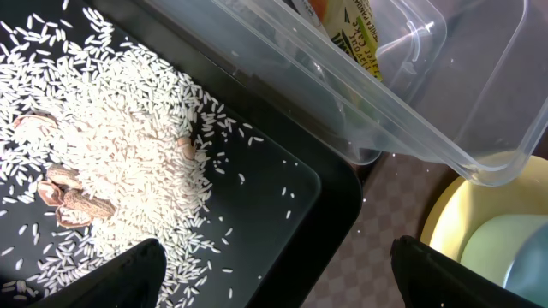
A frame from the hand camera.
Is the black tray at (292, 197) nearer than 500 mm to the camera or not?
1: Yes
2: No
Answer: 1
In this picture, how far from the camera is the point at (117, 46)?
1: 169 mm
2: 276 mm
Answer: 1
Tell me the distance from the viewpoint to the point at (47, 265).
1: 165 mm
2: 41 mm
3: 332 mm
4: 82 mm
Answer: 1
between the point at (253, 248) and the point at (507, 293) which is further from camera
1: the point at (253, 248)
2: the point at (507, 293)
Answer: 1
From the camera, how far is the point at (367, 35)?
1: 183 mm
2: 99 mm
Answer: 1
